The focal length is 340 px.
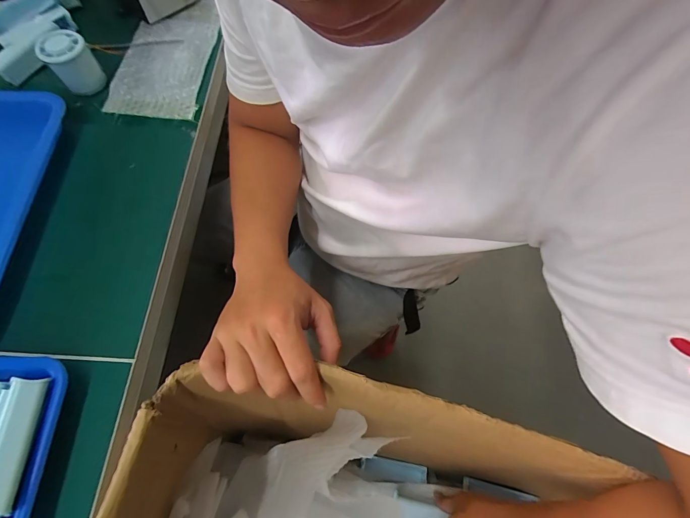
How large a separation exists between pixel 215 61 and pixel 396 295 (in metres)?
0.44

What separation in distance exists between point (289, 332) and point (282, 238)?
0.12m

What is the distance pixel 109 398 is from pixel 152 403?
0.507 ft

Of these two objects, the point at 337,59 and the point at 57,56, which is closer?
the point at 337,59

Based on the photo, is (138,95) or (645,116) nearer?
(645,116)

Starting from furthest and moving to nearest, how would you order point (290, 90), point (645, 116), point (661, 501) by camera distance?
point (290, 90), point (661, 501), point (645, 116)

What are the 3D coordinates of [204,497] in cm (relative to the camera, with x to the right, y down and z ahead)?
(-13.2, 22.4, 31.7)

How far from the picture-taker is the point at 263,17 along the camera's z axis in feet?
0.84

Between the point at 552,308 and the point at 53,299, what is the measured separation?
4.113 feet

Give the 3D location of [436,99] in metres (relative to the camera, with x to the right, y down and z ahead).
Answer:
(0.049, -0.086, 0.181)

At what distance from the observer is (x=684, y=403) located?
142 millimetres

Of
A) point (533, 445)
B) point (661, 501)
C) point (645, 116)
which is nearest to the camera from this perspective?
point (645, 116)

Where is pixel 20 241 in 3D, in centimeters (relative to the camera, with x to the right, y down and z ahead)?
(-36.0, -1.9, 37.4)

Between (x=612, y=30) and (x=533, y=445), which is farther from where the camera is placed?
(x=533, y=445)

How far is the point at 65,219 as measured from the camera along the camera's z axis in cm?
40.1

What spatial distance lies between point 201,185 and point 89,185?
13.2cm

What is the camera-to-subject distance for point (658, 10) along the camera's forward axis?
10.3cm

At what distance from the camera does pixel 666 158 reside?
0.353 ft

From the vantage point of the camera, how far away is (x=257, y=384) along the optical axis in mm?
245

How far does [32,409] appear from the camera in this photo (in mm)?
289

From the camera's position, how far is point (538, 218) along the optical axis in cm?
16.3

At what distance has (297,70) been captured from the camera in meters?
0.26

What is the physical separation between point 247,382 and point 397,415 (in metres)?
0.13
